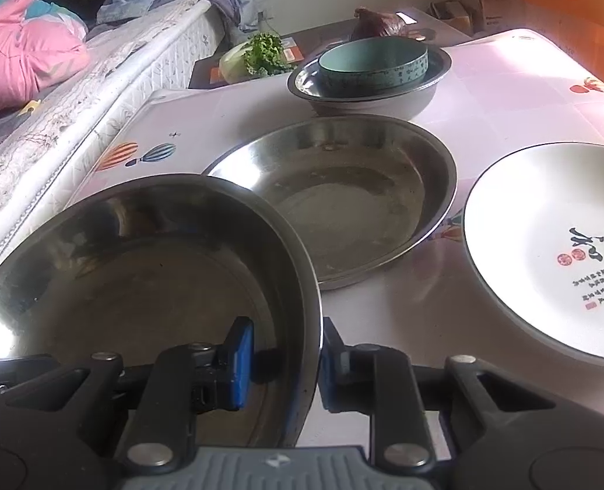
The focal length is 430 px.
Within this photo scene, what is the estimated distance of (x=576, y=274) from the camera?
226 mm

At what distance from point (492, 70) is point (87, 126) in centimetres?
61.7

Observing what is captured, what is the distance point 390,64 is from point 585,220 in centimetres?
27.5

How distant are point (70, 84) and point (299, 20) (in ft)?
4.41

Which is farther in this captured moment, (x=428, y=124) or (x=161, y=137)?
(x=161, y=137)

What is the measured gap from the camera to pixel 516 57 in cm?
47.4

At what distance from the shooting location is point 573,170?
267 mm

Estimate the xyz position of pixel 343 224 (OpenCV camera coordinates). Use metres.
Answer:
(0.030, -0.015, 0.310)

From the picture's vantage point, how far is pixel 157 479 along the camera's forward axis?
1.99 inches

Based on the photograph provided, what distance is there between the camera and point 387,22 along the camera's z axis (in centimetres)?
61.7

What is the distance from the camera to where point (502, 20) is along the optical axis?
1.39 meters

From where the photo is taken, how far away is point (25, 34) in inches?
31.57

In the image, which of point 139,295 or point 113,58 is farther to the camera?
point 113,58

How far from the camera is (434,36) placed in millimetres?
727

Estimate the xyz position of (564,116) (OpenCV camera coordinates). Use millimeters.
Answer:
(257, -121, 355)

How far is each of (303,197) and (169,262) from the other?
16.8 cm

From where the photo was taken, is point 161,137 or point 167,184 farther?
point 161,137

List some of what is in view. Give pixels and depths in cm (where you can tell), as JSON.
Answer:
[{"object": "teal bowl", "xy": [374, 62]}, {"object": "large steel plate", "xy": [132, 277], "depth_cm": 19.4}]
